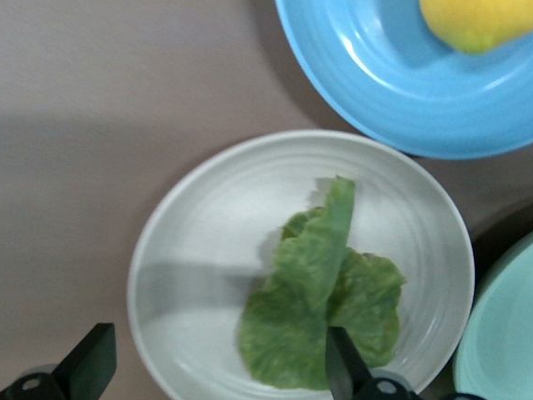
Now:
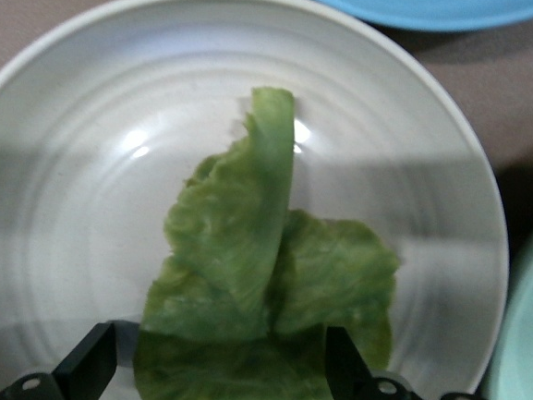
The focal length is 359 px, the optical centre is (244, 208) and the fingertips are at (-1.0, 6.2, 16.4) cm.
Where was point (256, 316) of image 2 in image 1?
[320, 313]
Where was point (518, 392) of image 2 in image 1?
[474, 358]
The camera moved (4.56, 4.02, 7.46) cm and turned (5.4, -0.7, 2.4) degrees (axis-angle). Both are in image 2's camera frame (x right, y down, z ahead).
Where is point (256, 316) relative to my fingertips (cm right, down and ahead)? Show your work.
Match in image 1: (320, 313)
Lens distortion: small
Without the rotation = (320, 313) rotated by (-5.4, 0.7, -2.4) degrees = (332, 348)
Shift in x = 332 − 256 = 76 px
Pixels from centre = 332 − 244 = 88 px
Depth = (focal length × move right − pixels from centre × move ahead) ÷ shift = (359 × 4.56 − 88 × 7.46) ÷ 76 = (1637.04 − 656.48) ÷ 76 = 980.56 ÷ 76 = 12.9 cm
Right of the camera = (x − centre x) × depth ÷ focal length = (256 − 244) × 12.9 ÷ 359 = 0.4 cm
Down from the camera = (y − centre y) × depth ÷ focal length = (316 − 208) × 12.9 ÷ 359 = 3.9 cm
From the fingertips = (right, down, depth) − fingertips = (0.4, 3.9, 12.9) − (-1.0, 6.2, 16.4) = (1.4, -2.3, -3.5) cm
Between the fingers? no
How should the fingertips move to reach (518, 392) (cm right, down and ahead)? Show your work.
Match in image 1: (474, 358)
Lens distortion: small, but the shift is too small to rely on once the turn is undone
Estimated depth ≈ 14.9 cm
Right of the camera = (x − centre x) × depth ÷ focal length = (518 − 244) × 14.9 ÷ 359 = 11.4 cm
Down from the camera = (y − centre y) × depth ÷ focal length = (392 − 208) × 14.9 ÷ 359 = 7.6 cm
From the fingertips = (right, down, depth) − fingertips = (11.4, 7.6, 14.9) − (-1.0, 6.2, 16.4) = (12.4, 1.4, -1.5) cm
Between the fingers? no
